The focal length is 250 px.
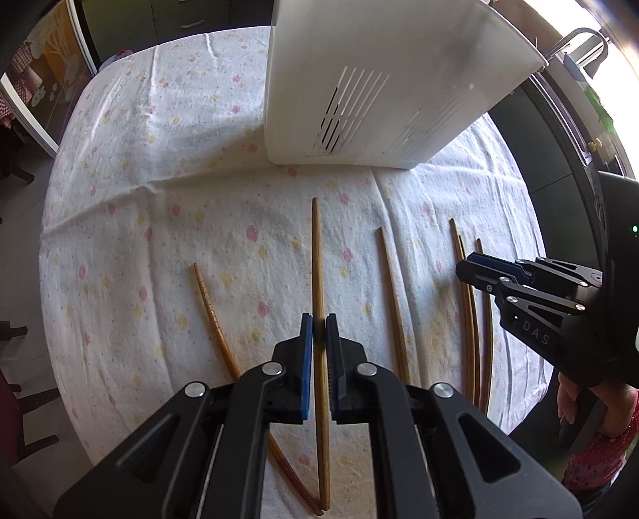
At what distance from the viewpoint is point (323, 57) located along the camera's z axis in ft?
0.257

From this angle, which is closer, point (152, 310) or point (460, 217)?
point (152, 310)

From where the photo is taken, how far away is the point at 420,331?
0.568ft

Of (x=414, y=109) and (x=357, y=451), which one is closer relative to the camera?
(x=414, y=109)

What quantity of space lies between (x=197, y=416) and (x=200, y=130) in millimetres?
196

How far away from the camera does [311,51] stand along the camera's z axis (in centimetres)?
7.4

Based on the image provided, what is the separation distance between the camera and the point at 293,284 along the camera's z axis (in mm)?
160

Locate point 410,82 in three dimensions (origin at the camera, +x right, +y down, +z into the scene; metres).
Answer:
(0.047, -0.091, 0.093)

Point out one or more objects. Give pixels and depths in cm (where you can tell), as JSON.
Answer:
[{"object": "flower-print tablecloth", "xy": [160, 208], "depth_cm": 14.6}, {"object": "pale bamboo chopstick", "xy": [318, 256]}]

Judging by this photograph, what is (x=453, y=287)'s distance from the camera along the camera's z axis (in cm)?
19.0

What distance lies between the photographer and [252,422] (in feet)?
0.174

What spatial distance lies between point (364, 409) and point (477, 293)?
0.622ft

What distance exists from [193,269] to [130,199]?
3.13 inches

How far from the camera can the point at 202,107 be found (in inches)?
6.61

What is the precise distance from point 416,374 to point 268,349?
0.116 m

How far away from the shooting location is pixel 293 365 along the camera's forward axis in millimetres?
84

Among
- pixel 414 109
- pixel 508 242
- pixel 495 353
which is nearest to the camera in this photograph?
pixel 414 109

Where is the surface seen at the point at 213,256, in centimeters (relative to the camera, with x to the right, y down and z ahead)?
(-6.8, -0.3, 15.0)
